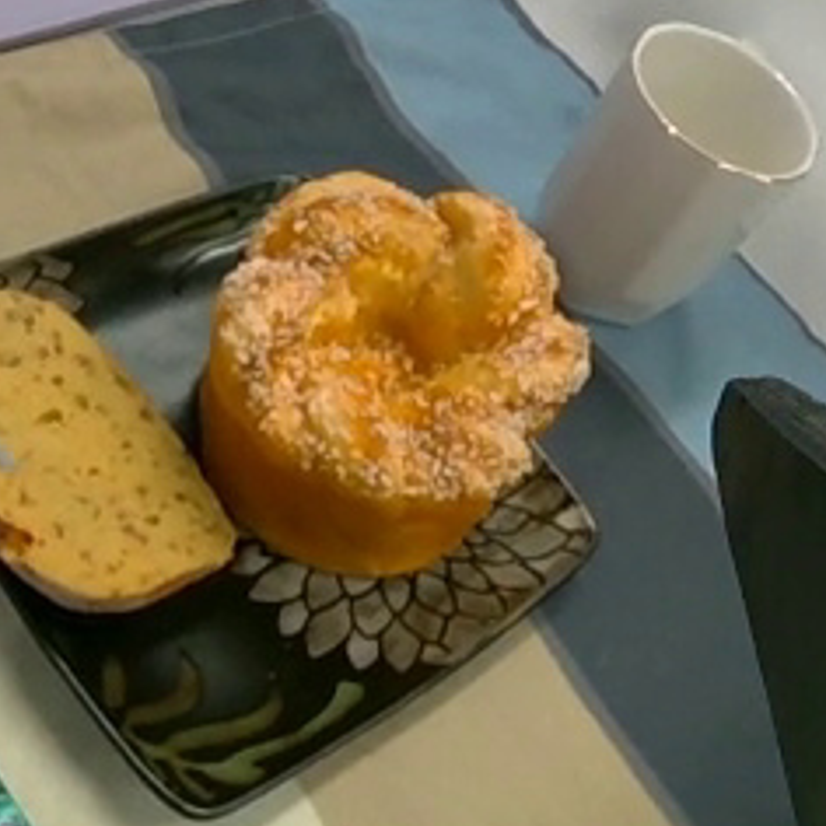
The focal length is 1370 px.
I want to know how far the bread is from the camera. 43.1cm
Am I right that the bread is wider than 15cm? Write 1 for yes and 0 for no. 0
How far into the scene is the plate, counting from the camera? 41.9cm
